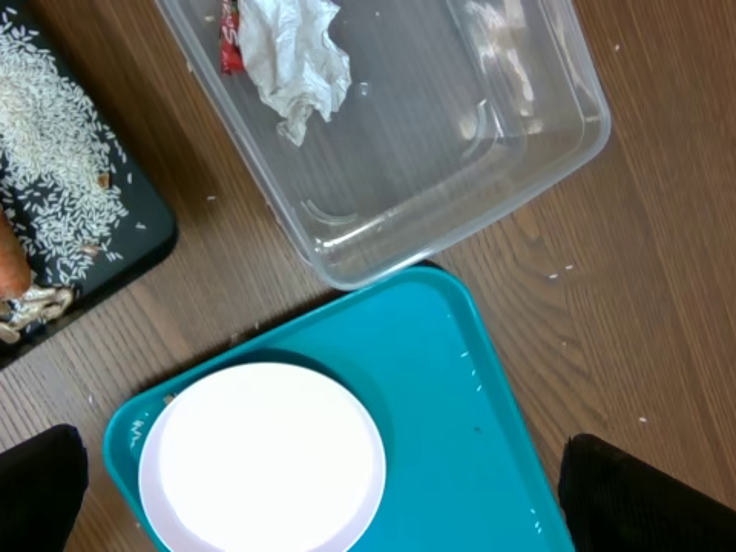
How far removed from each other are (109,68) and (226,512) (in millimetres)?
334

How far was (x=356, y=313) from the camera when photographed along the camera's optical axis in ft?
1.256

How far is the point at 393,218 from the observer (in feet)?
1.227

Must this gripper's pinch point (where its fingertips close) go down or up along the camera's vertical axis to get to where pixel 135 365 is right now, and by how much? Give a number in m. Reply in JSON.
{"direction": "down", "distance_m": 0.032}

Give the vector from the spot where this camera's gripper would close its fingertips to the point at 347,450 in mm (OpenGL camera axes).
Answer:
(-8, -101, -292)

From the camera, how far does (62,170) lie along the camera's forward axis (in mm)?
312

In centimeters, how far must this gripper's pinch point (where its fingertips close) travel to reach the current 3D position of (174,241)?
28.2

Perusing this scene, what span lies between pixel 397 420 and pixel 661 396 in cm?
24.1

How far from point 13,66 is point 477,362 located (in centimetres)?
39.0

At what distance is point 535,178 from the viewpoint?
37.7cm

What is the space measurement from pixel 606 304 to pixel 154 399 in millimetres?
369

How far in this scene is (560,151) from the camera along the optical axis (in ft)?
1.275

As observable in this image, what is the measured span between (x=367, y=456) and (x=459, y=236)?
0.183m

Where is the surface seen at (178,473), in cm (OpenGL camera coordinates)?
(-14.2, -14.8, -36.0)

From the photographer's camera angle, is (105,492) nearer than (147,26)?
No

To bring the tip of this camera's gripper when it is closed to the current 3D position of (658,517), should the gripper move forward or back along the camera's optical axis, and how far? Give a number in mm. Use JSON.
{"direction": "back", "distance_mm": 22}

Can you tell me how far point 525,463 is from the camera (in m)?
0.436

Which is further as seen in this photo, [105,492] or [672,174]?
[672,174]

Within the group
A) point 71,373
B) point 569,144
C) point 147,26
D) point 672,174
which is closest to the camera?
point 147,26

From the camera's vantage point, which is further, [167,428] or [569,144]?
[569,144]

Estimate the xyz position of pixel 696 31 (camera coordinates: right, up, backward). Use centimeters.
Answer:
(25.1, 18.8, -40.2)

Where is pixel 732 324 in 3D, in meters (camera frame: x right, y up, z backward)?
(0.317, -0.042, -0.460)

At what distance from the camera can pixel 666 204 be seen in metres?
0.425

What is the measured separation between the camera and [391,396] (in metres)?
0.402

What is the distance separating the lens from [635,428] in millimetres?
461

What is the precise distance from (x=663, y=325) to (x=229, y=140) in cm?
39.0

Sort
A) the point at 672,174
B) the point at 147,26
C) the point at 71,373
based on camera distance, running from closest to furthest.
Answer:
the point at 147,26 < the point at 71,373 < the point at 672,174
